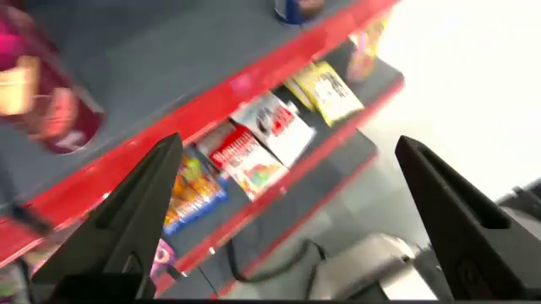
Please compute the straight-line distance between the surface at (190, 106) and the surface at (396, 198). 1142 millimetres
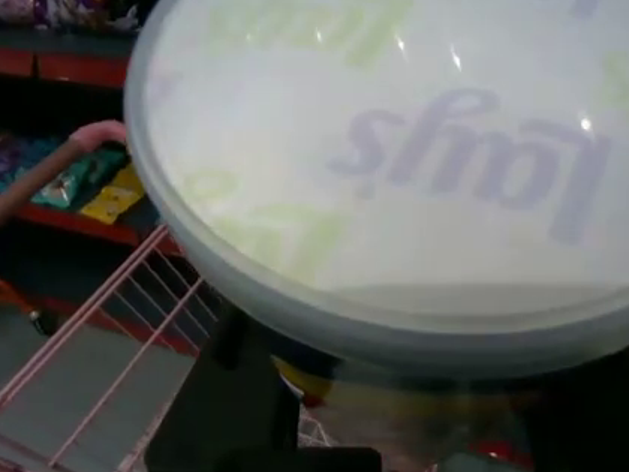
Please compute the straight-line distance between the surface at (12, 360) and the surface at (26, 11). 1160 millimetres
